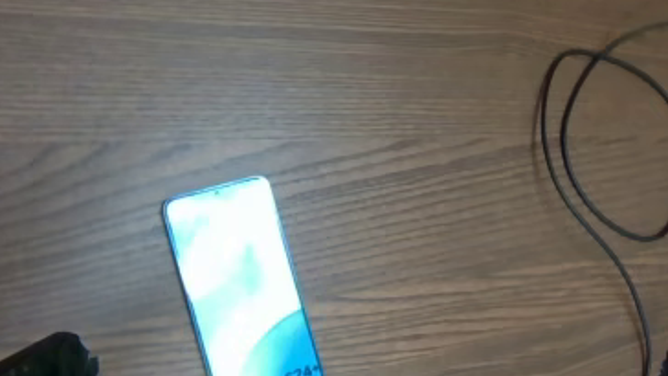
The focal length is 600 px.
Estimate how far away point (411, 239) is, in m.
0.488
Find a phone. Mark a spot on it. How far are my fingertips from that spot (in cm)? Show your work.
Where the fingertips would meet: at (381, 368), depth ≈ 9.5 cm
Phone: at (228, 241), depth ≈ 41.8 cm
Ahead = object depth - fingertip depth = 41.8 - 9.5 = 32.3 cm
Right of the fingertips ≈ -11.0 cm
Down from the fingertips ≈ 2.5 cm
Distance = sqrt(ahead^2 + right^2 + down^2) = sqrt(32.3^2 + (-11.0)^2 + 2.5^2) = 34.2 cm
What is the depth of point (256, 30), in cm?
46.4
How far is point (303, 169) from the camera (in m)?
0.459
